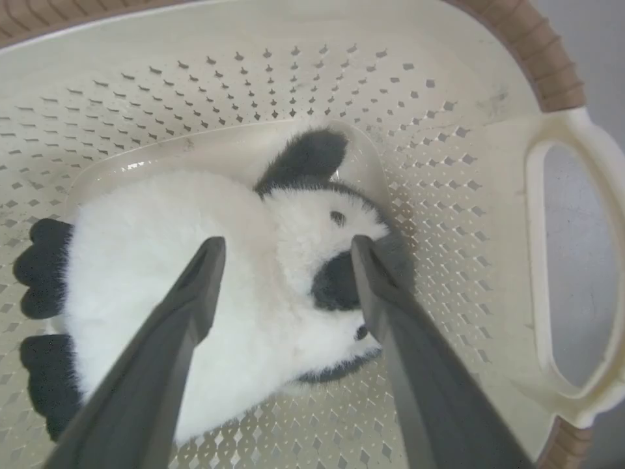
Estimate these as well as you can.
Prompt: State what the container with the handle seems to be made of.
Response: plastic

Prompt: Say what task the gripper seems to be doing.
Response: picking up or placing a plush toy

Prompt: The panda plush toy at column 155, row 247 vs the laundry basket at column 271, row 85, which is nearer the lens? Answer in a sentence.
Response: The panda plush toy is nearer.

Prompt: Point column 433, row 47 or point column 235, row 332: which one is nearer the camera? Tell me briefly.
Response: Should be point column 433, row 47.

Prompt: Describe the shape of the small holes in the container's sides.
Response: diamond-shaped

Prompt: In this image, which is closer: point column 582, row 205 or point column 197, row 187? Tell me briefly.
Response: Point column 197, row 187, it seems.

